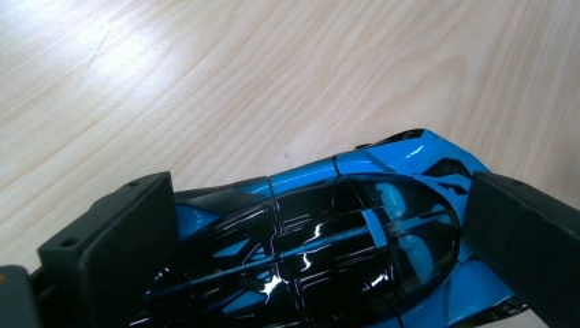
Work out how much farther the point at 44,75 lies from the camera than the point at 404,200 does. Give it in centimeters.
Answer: 6.1 cm more distance.
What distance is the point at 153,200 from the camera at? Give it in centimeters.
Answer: Somewhere near 7.4 cm.
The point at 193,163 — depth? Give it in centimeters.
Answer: 13.4 cm, roughly.
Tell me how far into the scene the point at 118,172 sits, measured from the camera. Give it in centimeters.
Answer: Around 13.2 cm.
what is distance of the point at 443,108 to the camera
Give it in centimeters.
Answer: I'd say 14.7 cm.
